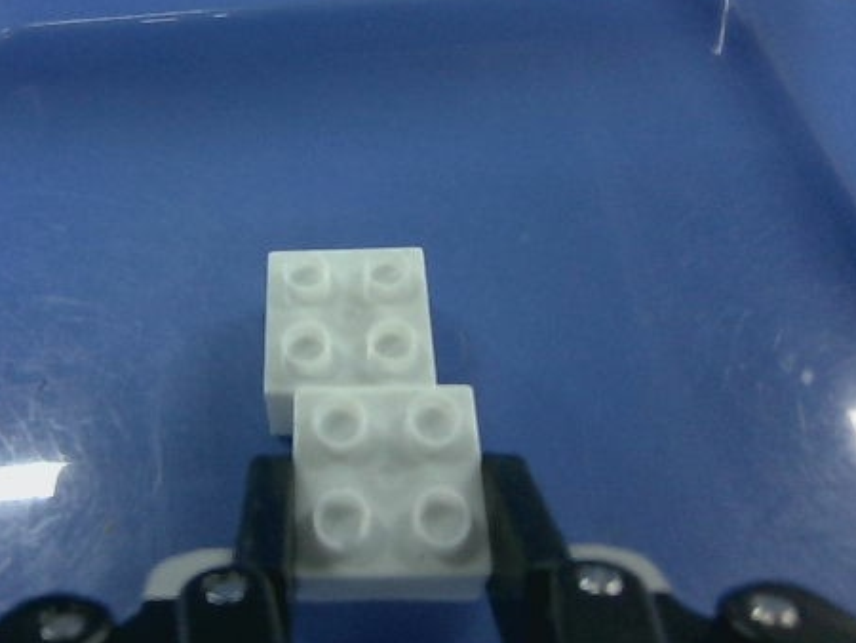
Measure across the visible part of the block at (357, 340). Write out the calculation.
True size ≈ 3.2 cm
Opposite edges: (265, 343), (430, 338)
Size in pixels = sqrt((430 - 265)^2 + (343 - 338)^2) = 165 px
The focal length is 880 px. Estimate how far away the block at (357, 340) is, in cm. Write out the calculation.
Depth = focal length * true size / size in pixels = 880 * 3.2 / 165 = 17.1 cm
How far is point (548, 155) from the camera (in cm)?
22.3
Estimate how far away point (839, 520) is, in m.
0.165
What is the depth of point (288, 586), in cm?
12.6
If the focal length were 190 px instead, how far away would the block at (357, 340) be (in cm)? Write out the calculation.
Depth = focal length * true size / size in pixels = 190 * 3.2 / 165 = 3.7 cm
